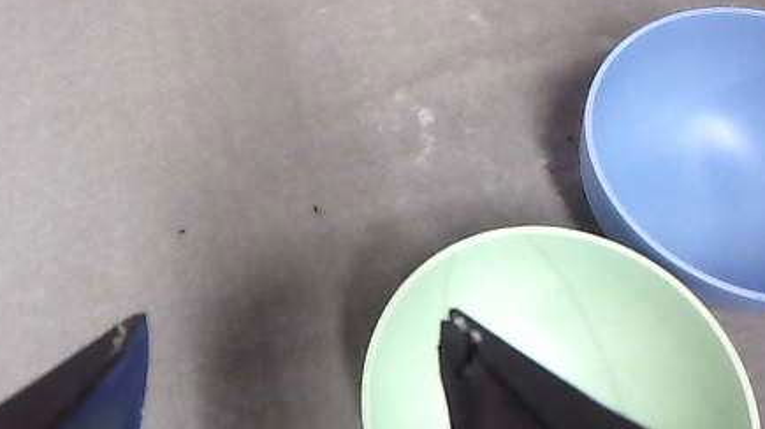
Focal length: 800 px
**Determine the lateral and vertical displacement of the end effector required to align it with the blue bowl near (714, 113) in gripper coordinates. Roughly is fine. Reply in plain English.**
The in-plane displacement from the gripper axis to the blue bowl near (714, 113) amounts to 9 in to the right and 2 in down.

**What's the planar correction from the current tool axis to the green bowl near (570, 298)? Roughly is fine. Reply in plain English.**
Move 5 in to the right and 4 in down.

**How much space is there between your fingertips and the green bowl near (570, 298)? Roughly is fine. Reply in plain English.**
I estimate 10 in.

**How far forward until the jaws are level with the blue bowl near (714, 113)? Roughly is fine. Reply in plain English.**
Approximately 12 in.

